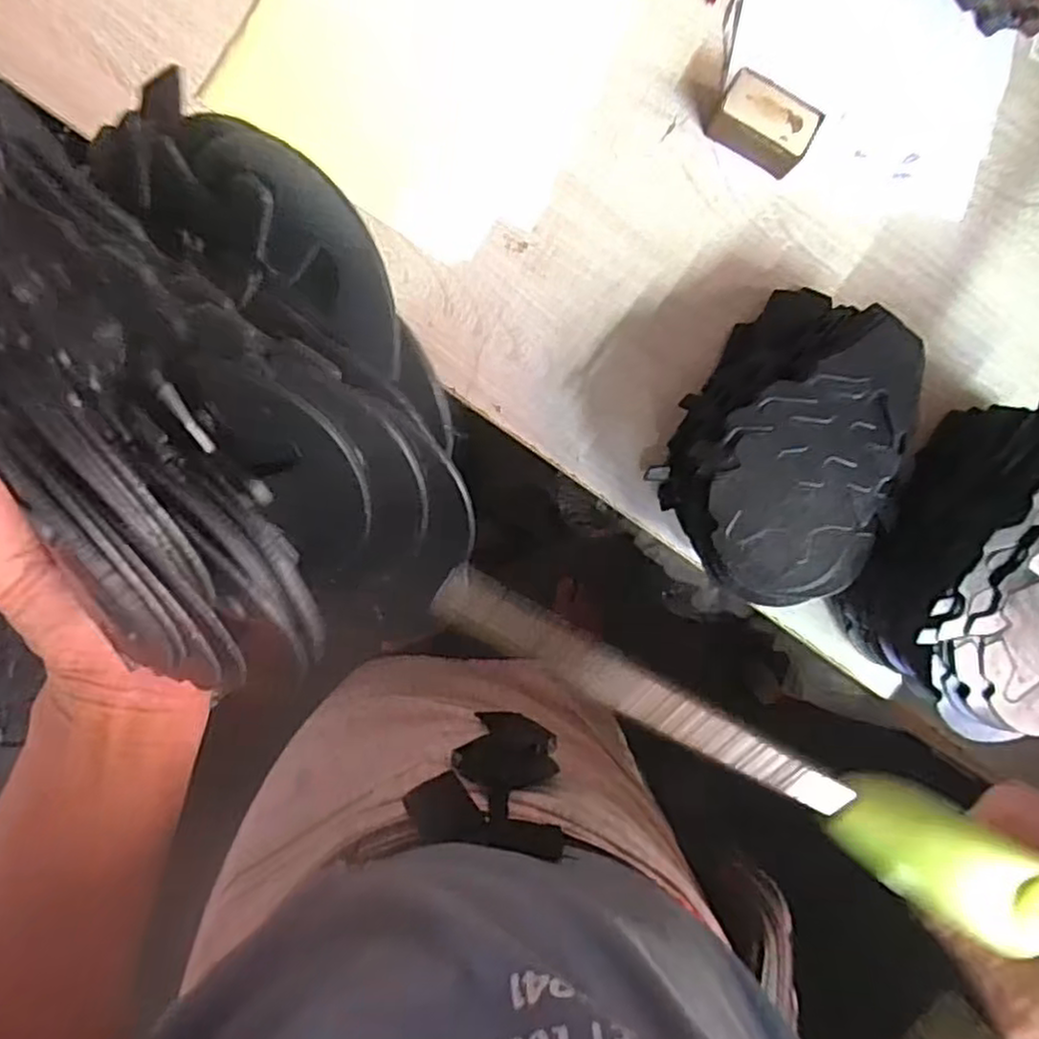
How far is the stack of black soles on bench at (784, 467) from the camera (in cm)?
47.4
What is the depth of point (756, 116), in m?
0.48
